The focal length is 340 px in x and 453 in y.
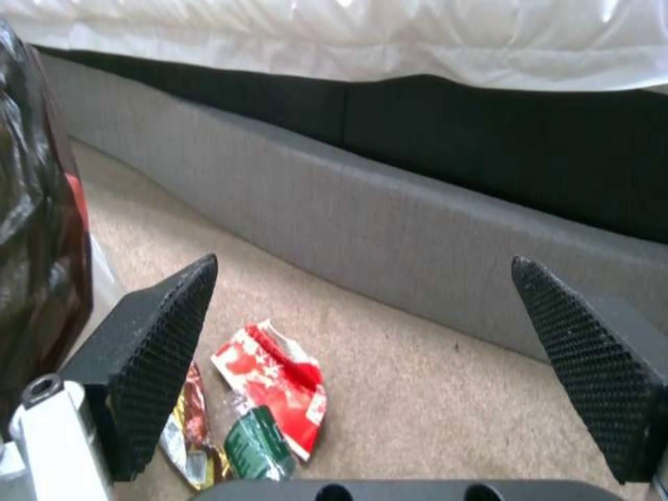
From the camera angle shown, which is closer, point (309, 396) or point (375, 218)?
point (309, 396)

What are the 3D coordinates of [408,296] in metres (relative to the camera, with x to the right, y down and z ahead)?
(0.121, 0.057, 0.554)

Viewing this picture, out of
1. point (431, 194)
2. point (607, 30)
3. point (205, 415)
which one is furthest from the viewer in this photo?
point (431, 194)

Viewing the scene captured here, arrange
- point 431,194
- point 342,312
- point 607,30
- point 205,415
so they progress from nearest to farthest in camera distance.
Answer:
1. point 607,30
2. point 205,415
3. point 431,194
4. point 342,312

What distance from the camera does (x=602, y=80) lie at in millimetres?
335

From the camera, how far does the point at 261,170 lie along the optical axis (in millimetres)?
544

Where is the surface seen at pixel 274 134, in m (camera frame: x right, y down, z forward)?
(-0.091, -0.131, 0.515)

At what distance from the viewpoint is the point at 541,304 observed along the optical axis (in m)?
0.106

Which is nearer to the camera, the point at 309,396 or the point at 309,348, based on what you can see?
the point at 309,396

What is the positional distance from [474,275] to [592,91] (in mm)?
221

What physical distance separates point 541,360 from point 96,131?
91.6 cm

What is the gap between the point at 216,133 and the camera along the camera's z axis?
21.54 inches

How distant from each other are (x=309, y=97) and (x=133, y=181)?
1.522 ft

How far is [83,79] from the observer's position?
667 mm

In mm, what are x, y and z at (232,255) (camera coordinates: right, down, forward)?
(-189, 8, 624)

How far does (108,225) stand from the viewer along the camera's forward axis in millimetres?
631

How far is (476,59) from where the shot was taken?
373 millimetres

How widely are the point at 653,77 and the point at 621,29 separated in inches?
1.88

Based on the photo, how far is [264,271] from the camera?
610mm

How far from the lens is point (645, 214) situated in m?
0.429

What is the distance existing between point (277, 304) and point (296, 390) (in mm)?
162

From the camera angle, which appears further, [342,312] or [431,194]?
[342,312]
